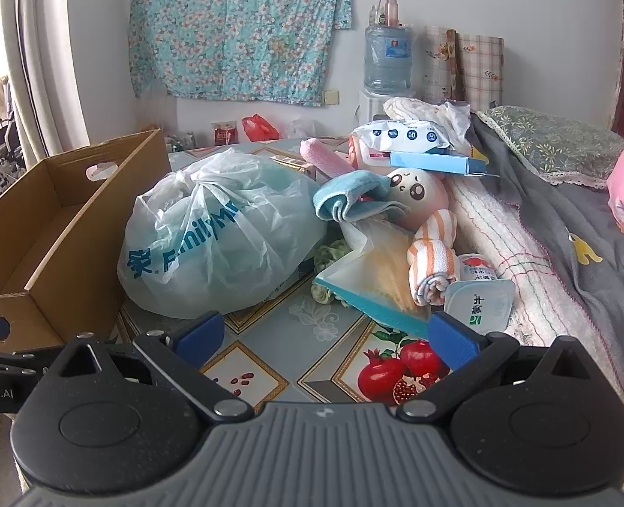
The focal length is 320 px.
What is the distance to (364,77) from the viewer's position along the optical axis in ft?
5.373

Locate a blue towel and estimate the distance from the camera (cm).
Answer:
(346,191), 26.7 cm

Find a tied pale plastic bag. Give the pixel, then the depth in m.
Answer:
(218, 234), 0.290 m

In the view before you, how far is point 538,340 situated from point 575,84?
2602 mm

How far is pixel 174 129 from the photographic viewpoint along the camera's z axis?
1911 millimetres

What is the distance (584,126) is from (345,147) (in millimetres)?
666

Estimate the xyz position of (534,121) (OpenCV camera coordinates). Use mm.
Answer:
(512, -299, 565)

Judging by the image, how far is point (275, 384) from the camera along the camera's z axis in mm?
254

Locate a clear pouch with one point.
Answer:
[376,277]

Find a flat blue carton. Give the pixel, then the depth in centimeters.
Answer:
(439, 162), 36.7 centimeters

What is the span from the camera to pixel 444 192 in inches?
14.72

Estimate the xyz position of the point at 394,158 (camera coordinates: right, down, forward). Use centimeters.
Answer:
(11.0, -12.8, 41.1)

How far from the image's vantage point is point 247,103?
183.9 cm

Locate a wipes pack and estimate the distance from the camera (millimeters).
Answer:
[401,138], 406 millimeters

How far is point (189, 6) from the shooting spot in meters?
1.402

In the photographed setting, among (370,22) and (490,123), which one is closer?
(490,123)

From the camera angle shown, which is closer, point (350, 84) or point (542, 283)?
point (542, 283)

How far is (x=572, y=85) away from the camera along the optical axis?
1564 mm

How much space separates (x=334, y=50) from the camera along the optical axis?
5.370 ft

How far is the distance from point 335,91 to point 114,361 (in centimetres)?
201.4

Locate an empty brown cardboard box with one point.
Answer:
(64, 217)

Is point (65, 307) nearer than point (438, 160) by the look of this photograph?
Yes

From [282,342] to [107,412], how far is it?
24.5cm
